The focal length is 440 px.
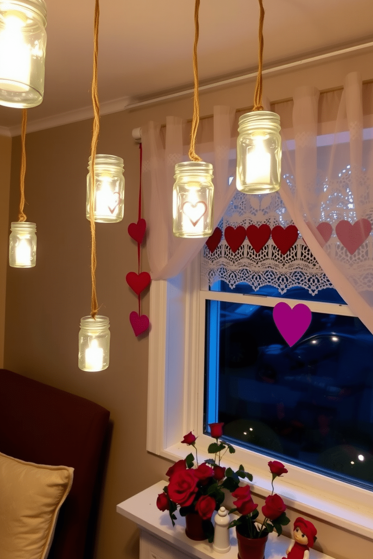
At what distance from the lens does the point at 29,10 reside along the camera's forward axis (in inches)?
27.6

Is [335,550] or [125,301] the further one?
[125,301]

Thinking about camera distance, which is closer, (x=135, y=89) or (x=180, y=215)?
(x=180, y=215)

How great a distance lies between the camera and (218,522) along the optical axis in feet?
5.34

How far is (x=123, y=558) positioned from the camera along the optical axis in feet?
7.33

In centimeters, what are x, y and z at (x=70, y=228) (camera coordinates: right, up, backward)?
(-66, 29, -253)

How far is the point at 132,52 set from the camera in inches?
65.5

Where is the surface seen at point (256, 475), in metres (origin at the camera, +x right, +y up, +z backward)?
(0.30, -0.84, -1.91)

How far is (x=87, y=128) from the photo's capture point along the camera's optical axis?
7.89 feet

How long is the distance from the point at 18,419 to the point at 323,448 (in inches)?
62.5

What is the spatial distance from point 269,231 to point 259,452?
3.32ft

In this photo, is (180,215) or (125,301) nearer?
(180,215)

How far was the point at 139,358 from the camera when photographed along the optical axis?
2.18m

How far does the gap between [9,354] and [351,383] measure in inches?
86.0

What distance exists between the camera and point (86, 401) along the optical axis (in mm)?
2249

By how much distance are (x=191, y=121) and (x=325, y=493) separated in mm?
1646

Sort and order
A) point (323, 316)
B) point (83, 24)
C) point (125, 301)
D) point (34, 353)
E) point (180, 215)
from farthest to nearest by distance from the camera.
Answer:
point (34, 353)
point (125, 301)
point (323, 316)
point (83, 24)
point (180, 215)

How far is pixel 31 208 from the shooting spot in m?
2.78

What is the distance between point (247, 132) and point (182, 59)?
3.35 feet

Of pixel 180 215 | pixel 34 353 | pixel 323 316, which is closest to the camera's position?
pixel 180 215

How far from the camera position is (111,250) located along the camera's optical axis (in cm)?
230

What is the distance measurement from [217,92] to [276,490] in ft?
5.44

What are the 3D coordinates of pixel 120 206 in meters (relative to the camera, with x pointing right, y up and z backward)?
(-0.17, 0.19, -1.16)
